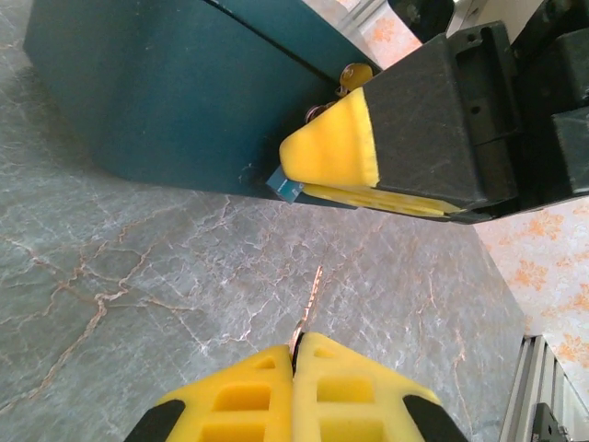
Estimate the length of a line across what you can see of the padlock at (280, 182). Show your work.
True size: about 1.5 cm
Endpoints: (271, 174), (297, 197)
Size in the image = sqrt((297 - 271)^2 + (197 - 174)^2) = 35 px
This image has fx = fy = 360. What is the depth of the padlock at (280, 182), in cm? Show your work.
Depth = focal length * true size / size in the image = 360 * 1.5 / 35 = 15.4 cm
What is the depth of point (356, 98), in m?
0.124
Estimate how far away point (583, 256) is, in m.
0.598
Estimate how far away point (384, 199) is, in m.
0.139
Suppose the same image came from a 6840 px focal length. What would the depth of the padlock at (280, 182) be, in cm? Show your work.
Depth = focal length * true size / size in the image = 6840 * 1.5 / 35 = 293.1 cm
